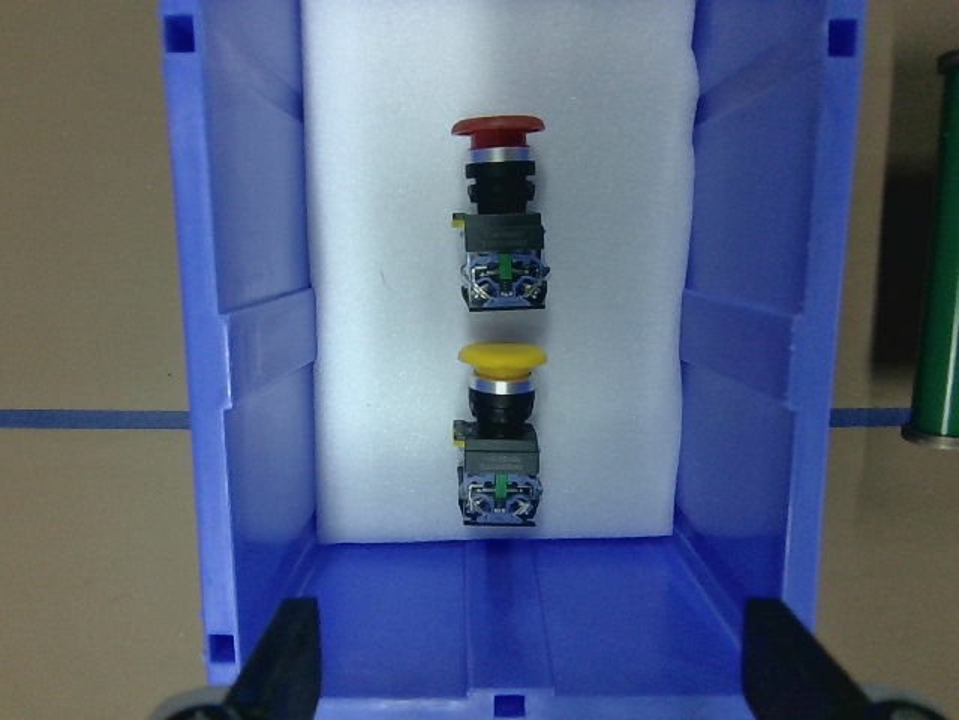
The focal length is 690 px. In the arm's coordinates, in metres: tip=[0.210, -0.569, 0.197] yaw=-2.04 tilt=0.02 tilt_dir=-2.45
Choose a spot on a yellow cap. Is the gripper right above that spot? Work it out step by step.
Yellow cap: at (498, 360)
Going straight down, the gripper lands at: (507, 456)
Offset right in the image ≈ -0.003 m
Offset up in the image ≈ 0.042 m
Image right, in the arm's axes = (cos(yaw), sin(yaw)) = (cos(-2.04), sin(-2.04)) = (-0.452, -0.892)
Image up, in the arm's axes = (-sin(yaw), cos(yaw)) = (0.892, -0.452)
Move = offset right × image right + offset up × image up = -0.003 × (-0.452, -0.892) + 0.042 × (0.892, -0.452) = (0.039, -0.016) m
Goal = tip + move = (0.210, -0.569) + (0.039, -0.016) = (0.249, -0.585) m
Length of the move = √(0.039² + (-0.016)²) = 0.042 m
Lined up (within 0.02 m)? 0.042 ≥ 0.02, so no
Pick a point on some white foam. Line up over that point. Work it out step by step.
White foam: at (397, 71)
Going straight down, the gripper lands at: (507, 456)
Offset right in the image ≈ -0.044 m
Offset up in the image ≈ 0.166 m
Image right, in the arm's axes = (cos(yaw), sin(yaw)) = (cos(-2.04), sin(-2.04)) = (-0.452, -0.892)
Image up, in the arm's axes = (-sin(yaw), cos(yaw)) = (0.892, -0.452)
Move = offset right × image right + offset up × image up = -0.044 × (-0.452, -0.892) + 0.166 × (0.892, -0.452) = (0.168, -0.036) m
Goal = tip + move = (0.210, -0.569) + (0.168, -0.036) = (0.378, -0.605) m
Length of the move = √(0.168² + (-0.036)²) = 0.172 m
Lined up before moving (within 0.02 m)? 0.172 ≥ 0.02, so no
